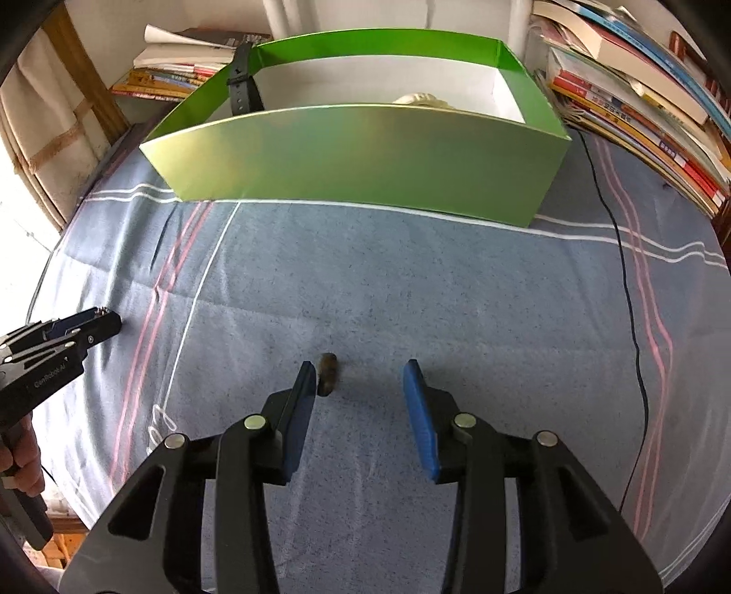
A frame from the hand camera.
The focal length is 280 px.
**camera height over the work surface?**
around 13.4 cm

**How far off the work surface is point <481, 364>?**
around 0.0 cm

